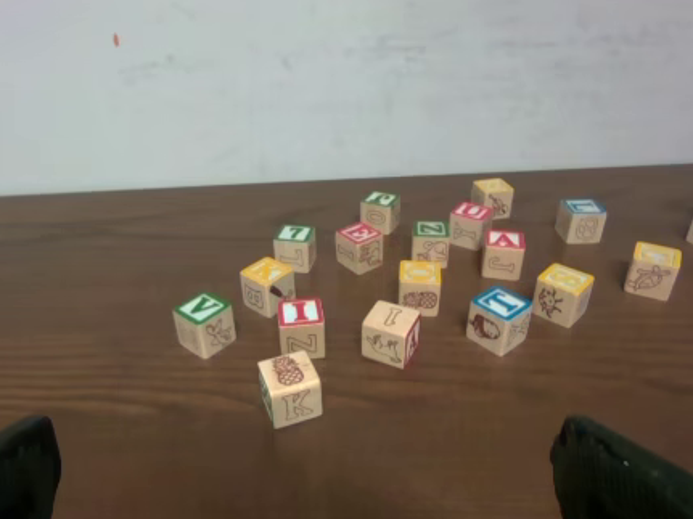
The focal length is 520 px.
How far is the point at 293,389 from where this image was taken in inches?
11.47

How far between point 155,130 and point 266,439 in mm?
416

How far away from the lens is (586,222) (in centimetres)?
47.3

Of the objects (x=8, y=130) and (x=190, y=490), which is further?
(x=8, y=130)

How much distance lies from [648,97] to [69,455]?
25.67 inches

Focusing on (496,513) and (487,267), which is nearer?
(496,513)

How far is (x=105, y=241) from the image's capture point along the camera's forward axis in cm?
50.1

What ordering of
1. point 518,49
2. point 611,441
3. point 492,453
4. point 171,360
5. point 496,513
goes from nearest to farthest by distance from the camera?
point 611,441 < point 496,513 < point 492,453 < point 171,360 < point 518,49

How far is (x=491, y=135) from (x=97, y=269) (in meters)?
0.446

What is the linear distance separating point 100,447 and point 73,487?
2.7 centimetres

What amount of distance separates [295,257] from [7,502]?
1.196 feet

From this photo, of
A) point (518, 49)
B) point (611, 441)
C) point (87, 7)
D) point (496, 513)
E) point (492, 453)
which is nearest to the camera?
point (611, 441)

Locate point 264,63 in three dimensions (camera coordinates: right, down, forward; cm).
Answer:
(-8.8, -21.0, 55.2)

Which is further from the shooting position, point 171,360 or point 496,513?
point 171,360

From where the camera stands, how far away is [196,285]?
433 millimetres

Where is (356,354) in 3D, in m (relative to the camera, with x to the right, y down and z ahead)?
(0.006, 0.065, 0.360)

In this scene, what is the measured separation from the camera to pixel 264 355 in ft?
1.173

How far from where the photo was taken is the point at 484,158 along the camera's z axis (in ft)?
2.050

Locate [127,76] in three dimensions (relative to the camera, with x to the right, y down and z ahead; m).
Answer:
(-0.238, -0.199, 0.548)

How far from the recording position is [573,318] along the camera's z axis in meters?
0.381

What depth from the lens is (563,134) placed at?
617mm

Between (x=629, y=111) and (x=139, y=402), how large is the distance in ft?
1.935

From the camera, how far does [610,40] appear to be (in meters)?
0.567
